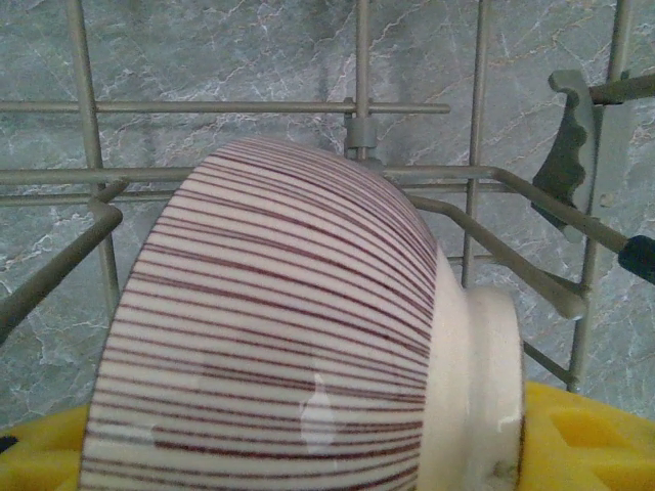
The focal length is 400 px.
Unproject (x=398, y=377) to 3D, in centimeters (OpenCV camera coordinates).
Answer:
(1.0, 2.1, 6.1)

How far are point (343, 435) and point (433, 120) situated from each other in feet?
0.519

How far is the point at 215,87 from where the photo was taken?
16.3 centimetres

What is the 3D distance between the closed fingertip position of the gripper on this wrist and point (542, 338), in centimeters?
17.2

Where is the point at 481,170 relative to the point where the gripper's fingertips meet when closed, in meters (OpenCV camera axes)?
(0.054, -0.061, 0.052)

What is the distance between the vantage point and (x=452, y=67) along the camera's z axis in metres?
0.180

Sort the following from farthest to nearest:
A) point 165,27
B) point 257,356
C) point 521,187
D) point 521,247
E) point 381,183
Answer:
point 521,247, point 165,27, point 521,187, point 381,183, point 257,356

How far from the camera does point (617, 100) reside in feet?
0.346

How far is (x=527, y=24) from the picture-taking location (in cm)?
18.3

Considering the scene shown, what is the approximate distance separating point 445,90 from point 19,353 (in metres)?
0.218

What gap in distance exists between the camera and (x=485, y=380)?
6.7 cm

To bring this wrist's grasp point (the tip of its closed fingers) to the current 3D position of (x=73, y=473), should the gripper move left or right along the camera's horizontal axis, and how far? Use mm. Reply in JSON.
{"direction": "left", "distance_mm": 36}

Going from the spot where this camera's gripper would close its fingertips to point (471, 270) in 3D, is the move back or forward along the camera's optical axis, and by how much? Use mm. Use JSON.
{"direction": "forward", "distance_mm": 63}

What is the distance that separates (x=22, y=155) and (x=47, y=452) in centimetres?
13.8

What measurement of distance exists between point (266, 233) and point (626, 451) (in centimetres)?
6.4

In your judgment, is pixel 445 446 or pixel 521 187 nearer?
pixel 445 446

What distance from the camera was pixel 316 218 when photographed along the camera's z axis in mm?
66

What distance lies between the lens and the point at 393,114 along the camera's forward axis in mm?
179

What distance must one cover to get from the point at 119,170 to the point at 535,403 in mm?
132

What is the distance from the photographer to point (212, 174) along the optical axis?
2.62 inches

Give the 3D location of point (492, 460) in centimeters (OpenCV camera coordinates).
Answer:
(2.7, 3.6, 6.6)

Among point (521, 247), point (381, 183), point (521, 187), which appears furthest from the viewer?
point (521, 247)

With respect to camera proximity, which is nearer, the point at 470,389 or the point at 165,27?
the point at 470,389

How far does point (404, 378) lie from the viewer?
62 mm

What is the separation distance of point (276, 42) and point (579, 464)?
0.167m

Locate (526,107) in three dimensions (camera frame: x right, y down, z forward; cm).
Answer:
(9.4, -6.5, 19.1)

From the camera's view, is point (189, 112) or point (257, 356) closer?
point (257, 356)
